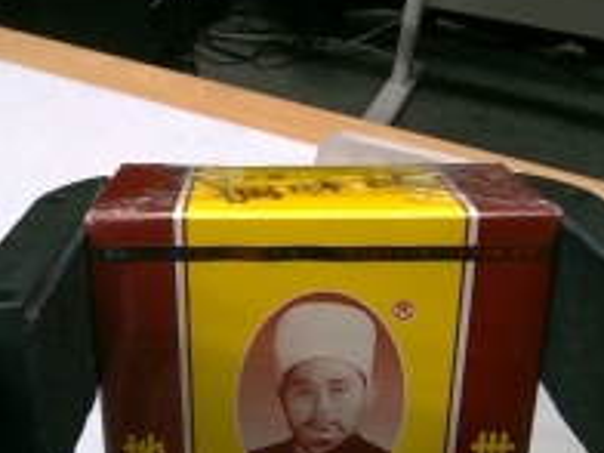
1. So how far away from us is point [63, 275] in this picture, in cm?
Depth: 7.2 cm.
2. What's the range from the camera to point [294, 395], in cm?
It's 8.9 cm away.
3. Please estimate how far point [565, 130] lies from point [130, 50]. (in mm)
About 1155 mm.
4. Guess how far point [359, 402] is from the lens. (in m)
About 0.090 m from the camera.
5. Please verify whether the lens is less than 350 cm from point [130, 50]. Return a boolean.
true
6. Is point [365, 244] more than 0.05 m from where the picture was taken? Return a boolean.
true
